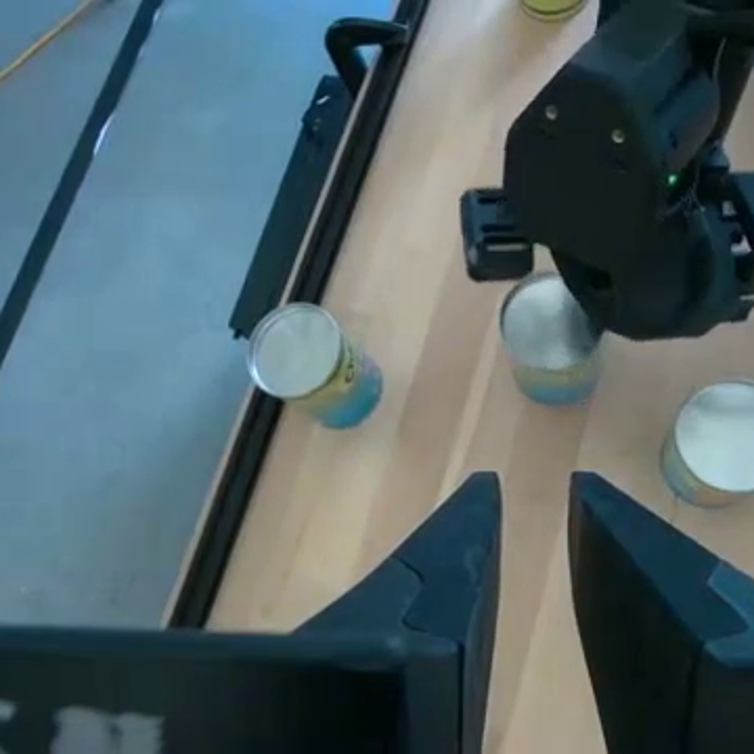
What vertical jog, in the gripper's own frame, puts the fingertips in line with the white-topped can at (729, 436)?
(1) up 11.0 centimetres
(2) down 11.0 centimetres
2

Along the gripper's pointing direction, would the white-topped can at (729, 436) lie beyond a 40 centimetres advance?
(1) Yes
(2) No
2

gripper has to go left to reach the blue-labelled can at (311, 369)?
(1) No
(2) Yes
2

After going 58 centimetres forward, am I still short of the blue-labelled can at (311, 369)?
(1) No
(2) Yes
1

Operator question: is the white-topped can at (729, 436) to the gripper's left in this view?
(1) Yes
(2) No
2

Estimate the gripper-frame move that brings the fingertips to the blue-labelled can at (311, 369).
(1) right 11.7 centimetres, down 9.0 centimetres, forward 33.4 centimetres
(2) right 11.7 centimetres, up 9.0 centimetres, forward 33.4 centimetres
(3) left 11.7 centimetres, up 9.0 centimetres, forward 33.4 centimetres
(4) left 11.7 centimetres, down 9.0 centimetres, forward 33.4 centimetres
4

